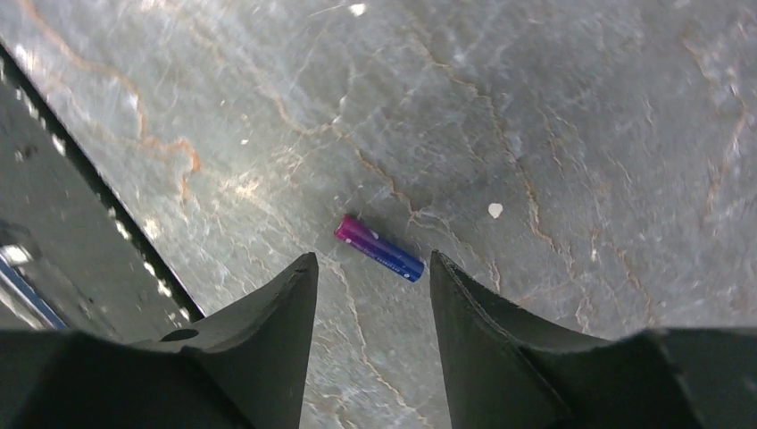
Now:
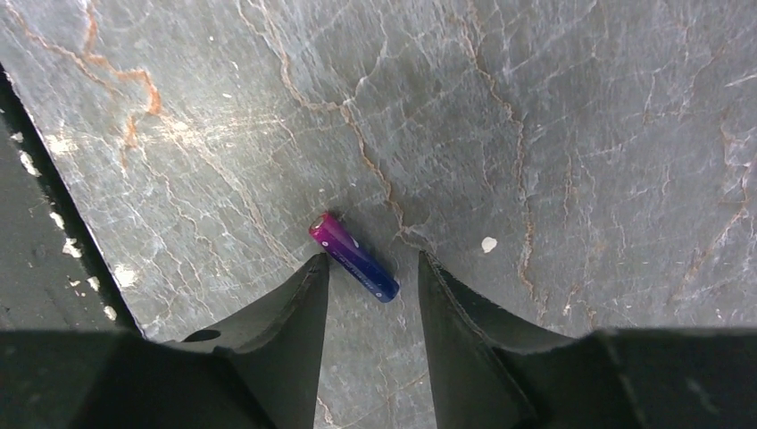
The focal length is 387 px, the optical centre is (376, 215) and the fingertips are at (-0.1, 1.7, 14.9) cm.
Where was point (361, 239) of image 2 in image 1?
[380, 231]
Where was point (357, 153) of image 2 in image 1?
[356, 159]
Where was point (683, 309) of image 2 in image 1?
[721, 230]
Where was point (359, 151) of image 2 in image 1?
[357, 157]
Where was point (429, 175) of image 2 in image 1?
[422, 162]
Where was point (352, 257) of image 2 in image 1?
[373, 248]
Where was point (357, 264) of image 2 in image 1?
[380, 253]
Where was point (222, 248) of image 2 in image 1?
[272, 264]
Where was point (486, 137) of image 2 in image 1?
[461, 116]
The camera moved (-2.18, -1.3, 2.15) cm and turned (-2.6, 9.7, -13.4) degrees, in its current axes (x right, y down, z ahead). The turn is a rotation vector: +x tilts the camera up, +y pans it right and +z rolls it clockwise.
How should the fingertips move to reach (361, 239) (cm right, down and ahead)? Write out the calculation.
Same point in image 1: (380, 231)
Lens distortion: small
Corrected for the turn = (380, 231) rotated by (2.6, -9.7, 13.4) degrees = (313, 206)
Shift in x = 313 - 361 = -48 px
Pixels from centre = 313 - 376 = -63 px
Depth = (focal length × move right - pixels from centre × move ahead) / shift = (387 × (-2.18) - (-63) × 2.15) / (-48) = (-843.66 - (-135.45)) / (-48) = -708.21 / (-48) = 14.8 cm
Right of the camera = (x - centre x) × depth / focal length = (361 - 376) × 14.8 / 387 = -0.6 cm
Down from the camera = (y - centre y) × depth / focal length = (239 - 215) × 14.8 / 387 = 0.9 cm
Offset = (right, down, depth) - fingertips = (-0.6, 0.9, 14.8) - (-0.1, 1.7, 14.9) = (-0.5, -0.8, -0.1) cm
Between the fingers? maybe
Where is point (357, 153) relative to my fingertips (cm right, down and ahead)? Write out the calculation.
Same point in image 1: (356, 159)
Lens distortion: small
Corrected for the turn = (356, 159) rotated by (2.6, -9.7, 13.4) degrees = (305, 129)
Shift in x = 305 - 357 = -52 px
Pixels from centre = 305 - 376 = -71 px
Depth = (focal length × move right - pixels from centre × move ahead) / shift = (387 × (-2.18) - (-71) × 2.15) / (-52) = (-843.66 - (-152.65)) / (-52) = -691.01 / (-52) = 13.3 cm
Right of the camera = (x - centre x) × depth / focal length = (357 - 376) × 13.3 / 387 = -0.7 cm
Down from the camera = (y - centre y) × depth / focal length = (153 - 215) × 13.3 / 387 = -2.1 cm
Offset = (right, down, depth) - fingertips = (-0.7, -2.1, 13.3) - (-0.1, 1.7, 14.9) = (-0.6, -3.8, -1.6) cm
Between the fingers? no
